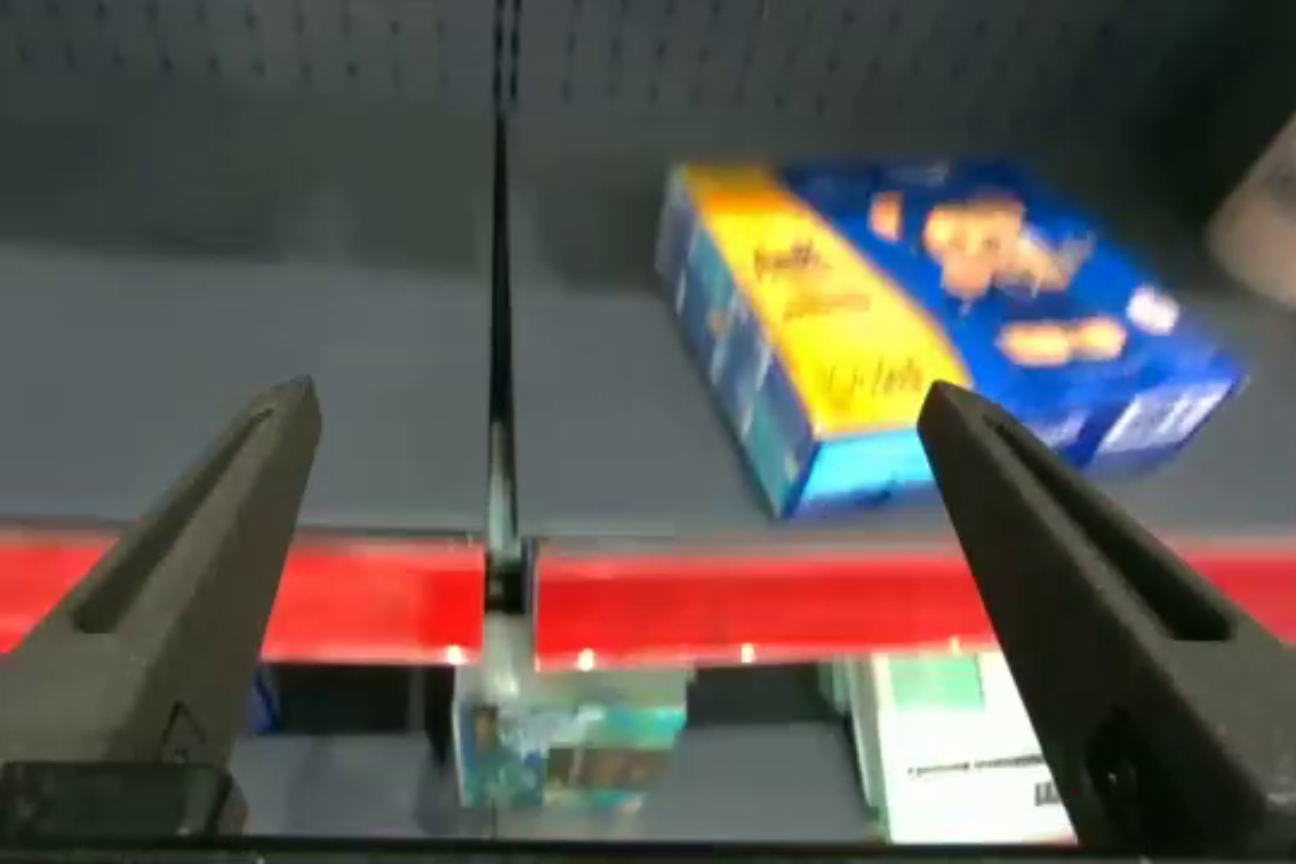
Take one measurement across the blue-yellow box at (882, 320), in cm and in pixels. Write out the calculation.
Actual size ≈ 16.4 cm
Edge pixels: (691, 347), (1157, 282)
Size in pixels = sqrt((1157 - 691)^2 + (347 - 282)^2) = 471 px
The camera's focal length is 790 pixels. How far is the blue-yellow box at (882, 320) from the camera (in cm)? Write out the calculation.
Depth = focal length * actual size / size in pixels = 790 * 16.4 / 471 = 27.5 cm
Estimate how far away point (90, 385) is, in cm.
27.7
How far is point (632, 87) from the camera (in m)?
0.432
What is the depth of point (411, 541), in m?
0.248
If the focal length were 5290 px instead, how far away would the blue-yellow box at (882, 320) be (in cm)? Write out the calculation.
Depth = focal length * actual size / size in pixels = 5290 * 16.4 / 471 = 184.2 cm
